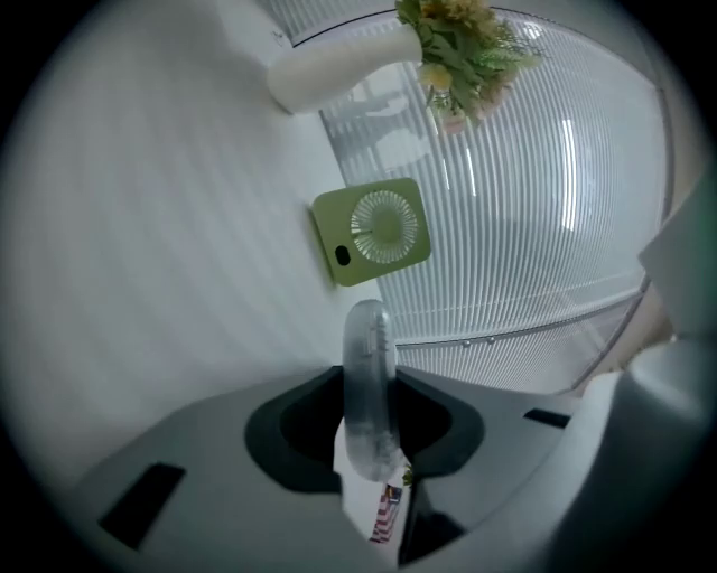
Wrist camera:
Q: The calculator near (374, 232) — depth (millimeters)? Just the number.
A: 226
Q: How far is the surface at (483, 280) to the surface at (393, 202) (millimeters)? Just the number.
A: 432
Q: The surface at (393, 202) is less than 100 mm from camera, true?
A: No
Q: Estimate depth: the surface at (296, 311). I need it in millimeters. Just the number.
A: 153
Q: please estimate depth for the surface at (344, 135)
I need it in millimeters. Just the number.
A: 330
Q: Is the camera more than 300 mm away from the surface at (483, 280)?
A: Yes
